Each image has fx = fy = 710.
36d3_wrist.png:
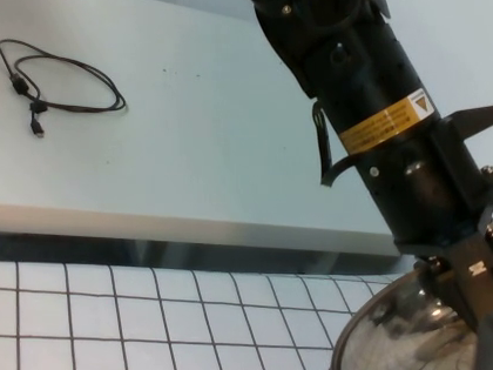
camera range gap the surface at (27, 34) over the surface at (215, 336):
234 mm.
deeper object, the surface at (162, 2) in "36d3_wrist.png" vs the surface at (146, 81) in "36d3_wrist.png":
The surface at (162, 2) in "36d3_wrist.png".
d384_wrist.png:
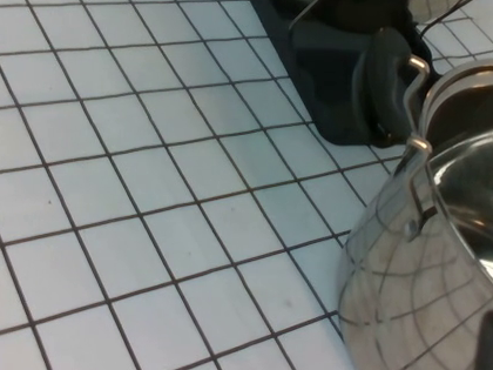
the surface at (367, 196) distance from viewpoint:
518 mm.
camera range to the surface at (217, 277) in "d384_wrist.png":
428 mm.
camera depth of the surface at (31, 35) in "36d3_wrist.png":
871 mm.
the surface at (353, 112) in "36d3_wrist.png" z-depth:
374 mm.
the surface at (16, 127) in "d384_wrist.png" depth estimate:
449 mm.
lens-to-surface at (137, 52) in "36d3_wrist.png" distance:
937 mm.
